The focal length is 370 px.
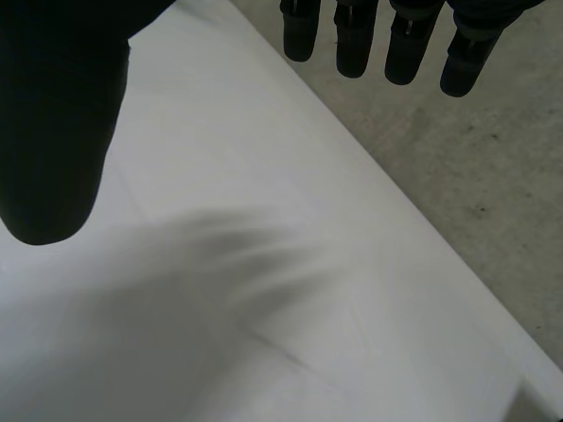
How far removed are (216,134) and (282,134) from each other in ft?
0.426

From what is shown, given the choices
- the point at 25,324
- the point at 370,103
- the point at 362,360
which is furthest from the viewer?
the point at 370,103

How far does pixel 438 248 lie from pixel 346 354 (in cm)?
38.0

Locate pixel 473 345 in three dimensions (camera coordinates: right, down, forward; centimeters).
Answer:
(20.3, 14.3, 39.1)

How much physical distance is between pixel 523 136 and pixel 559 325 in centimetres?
28.8

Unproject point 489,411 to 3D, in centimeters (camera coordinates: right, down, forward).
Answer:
(17.9, 17.2, 31.6)

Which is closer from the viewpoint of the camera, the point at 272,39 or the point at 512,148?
the point at 512,148

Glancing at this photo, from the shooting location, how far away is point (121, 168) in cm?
23.6

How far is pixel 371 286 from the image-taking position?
1.094 ft

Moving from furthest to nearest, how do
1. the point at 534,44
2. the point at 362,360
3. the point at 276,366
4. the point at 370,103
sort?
the point at 370,103 → the point at 534,44 → the point at 362,360 → the point at 276,366

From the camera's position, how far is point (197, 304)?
200 millimetres

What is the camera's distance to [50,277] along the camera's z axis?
6.35 inches

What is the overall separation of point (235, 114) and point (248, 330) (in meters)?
0.265

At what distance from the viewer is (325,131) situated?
608 mm

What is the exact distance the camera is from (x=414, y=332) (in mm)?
327

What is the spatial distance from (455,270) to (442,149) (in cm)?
21.1

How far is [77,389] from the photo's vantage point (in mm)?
139

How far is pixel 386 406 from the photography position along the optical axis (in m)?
0.238

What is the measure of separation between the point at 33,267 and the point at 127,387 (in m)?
0.066

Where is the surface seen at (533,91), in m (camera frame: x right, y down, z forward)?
(0.380, -0.181, 0.555)

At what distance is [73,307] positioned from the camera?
6.27 inches

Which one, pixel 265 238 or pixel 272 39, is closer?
pixel 265 238

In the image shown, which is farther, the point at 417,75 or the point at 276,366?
the point at 417,75
